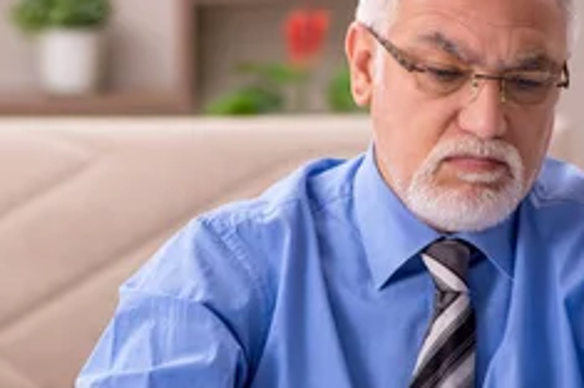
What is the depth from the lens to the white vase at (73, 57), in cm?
754.3
